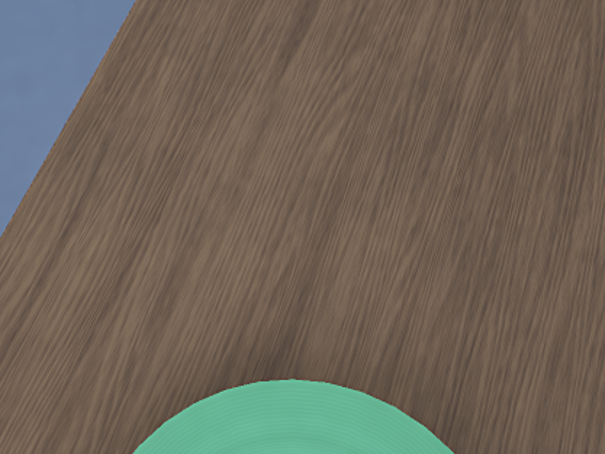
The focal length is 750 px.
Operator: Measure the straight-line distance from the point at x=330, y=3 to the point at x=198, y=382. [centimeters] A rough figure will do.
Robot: Roughly 25 centimeters.
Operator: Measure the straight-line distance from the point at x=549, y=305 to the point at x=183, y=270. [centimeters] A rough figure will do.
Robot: Roughly 18 centimeters.
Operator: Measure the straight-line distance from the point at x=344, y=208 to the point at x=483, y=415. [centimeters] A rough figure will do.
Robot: Roughly 12 centimeters.
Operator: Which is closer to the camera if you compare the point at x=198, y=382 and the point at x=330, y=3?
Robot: The point at x=198, y=382.
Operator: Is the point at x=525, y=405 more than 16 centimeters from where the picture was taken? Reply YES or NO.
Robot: YES.
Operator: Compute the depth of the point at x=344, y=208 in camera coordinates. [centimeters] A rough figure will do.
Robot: Roughly 39 centimeters.
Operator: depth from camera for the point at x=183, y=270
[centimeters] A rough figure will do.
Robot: Roughly 37 centimeters.
